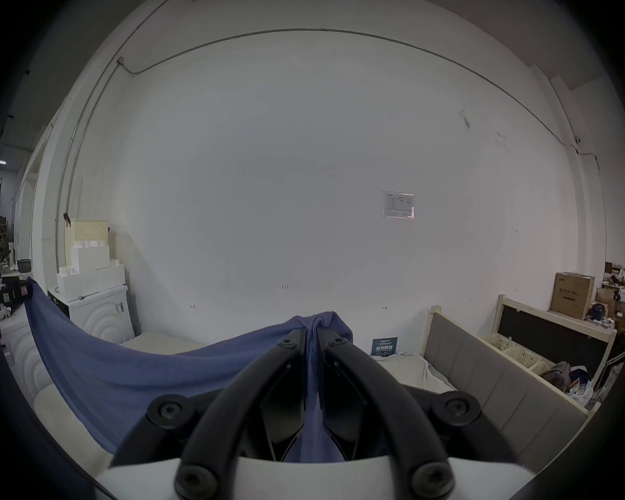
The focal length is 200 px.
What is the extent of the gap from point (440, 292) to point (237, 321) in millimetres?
1353

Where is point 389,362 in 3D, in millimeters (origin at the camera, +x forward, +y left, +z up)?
(1001, -463, -688)

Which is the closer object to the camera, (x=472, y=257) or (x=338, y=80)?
(x=338, y=80)

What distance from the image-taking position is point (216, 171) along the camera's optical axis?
1090mm

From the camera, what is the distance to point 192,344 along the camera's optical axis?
1078 millimetres

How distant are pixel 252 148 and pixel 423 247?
1.250 m

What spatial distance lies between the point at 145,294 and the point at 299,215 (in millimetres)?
1344

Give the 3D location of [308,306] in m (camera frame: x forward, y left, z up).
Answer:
(1.130, 0.023, -0.339)

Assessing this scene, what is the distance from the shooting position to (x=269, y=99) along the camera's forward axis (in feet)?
3.456

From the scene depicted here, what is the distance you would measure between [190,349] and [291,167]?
4.358ft

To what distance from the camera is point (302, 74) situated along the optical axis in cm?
103.5

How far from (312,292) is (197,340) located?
0.899 metres

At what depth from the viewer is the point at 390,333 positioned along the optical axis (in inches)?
44.81

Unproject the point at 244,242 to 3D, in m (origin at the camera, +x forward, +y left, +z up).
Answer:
(1.114, 0.401, 0.046)

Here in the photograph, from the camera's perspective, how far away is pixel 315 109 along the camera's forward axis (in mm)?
1059

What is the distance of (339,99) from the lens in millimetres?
1052

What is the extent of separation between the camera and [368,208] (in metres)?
1.102

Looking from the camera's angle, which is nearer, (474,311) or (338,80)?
(338,80)

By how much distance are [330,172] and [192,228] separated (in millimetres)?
940

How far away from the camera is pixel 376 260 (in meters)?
1.118

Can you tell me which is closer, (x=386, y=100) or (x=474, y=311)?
(x=386, y=100)
